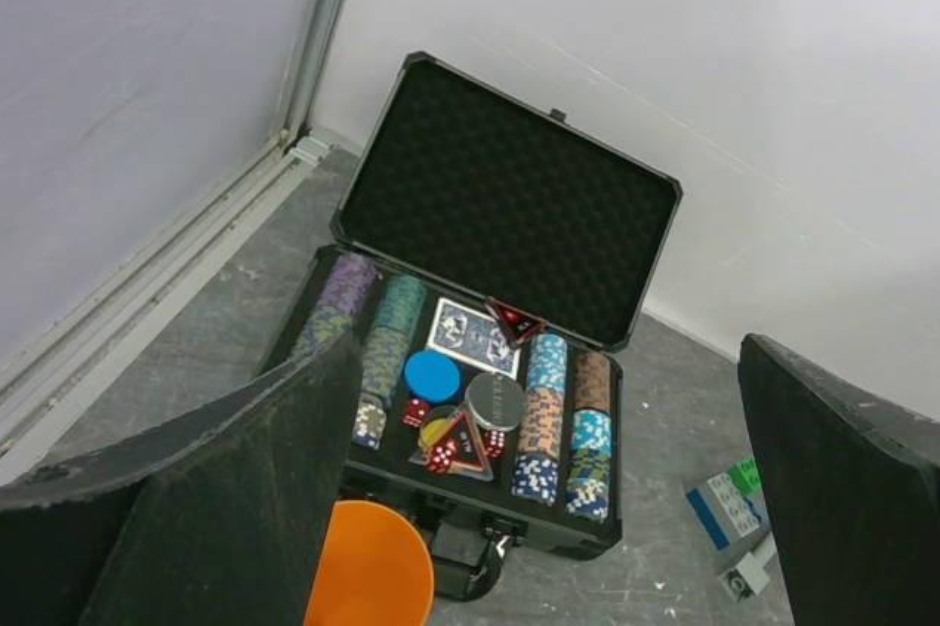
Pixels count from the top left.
Measured along the approach axis, the fingertips are short of the orange cup by 0.8 inches.
From the hand's current position, the orange cup is to the left.
